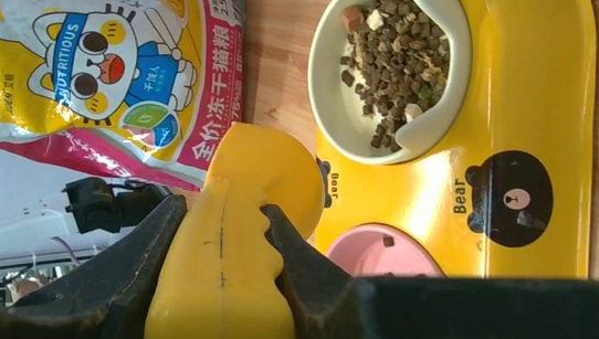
Prompt: More than 19 centimetres between the camera and pixel column 405, row 65?
Response: yes

Prompt: Report the depth difference of pixel column 218, row 10 with respect to pixel column 268, row 322. Answer in centimetres. A rough figure will do.
Response: 43 centimetres

Prompt: Which of pixel column 255, row 64 and pixel column 64, row 38 is at the greater distance from the camera?
Response: pixel column 255, row 64

Prompt: Pixel column 588, row 140 or pixel column 284, row 4, farther from camera?
Response: pixel column 284, row 4

